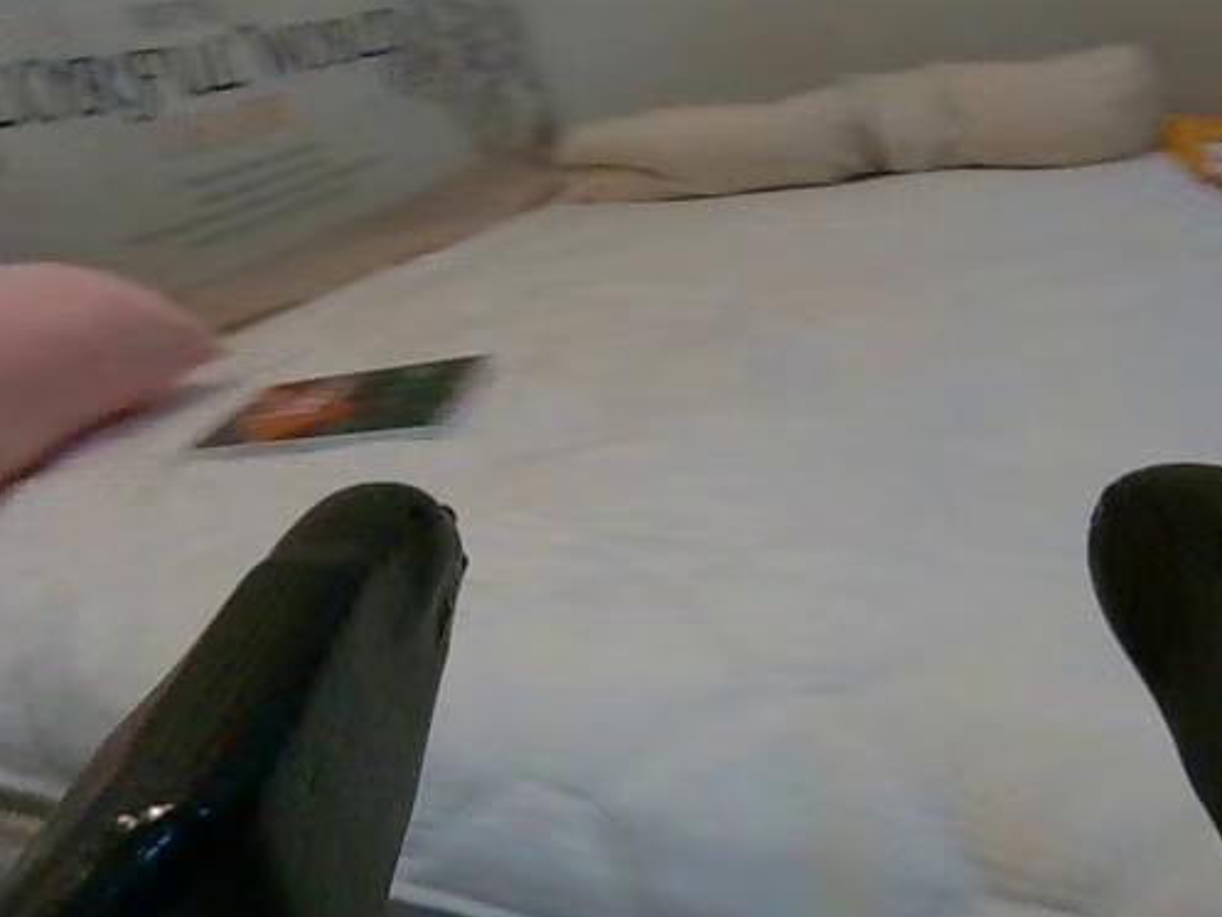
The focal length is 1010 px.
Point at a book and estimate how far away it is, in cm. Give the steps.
Pixel: (404, 399)
Endpoints: (220, 426), (465, 391)
Size in pixels = √((465 - 220)² + (426 - 391)²) = 247 px
Physical size ≈ 20.0 cm
Distance = focal length × physical size / size in pixels = 1010 × 20.0 / 247 = 81.8 cm
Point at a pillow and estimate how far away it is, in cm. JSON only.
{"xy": [114, 338], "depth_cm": 80.2}
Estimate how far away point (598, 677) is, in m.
0.440
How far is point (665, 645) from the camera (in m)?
0.449
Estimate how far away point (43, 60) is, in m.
0.987
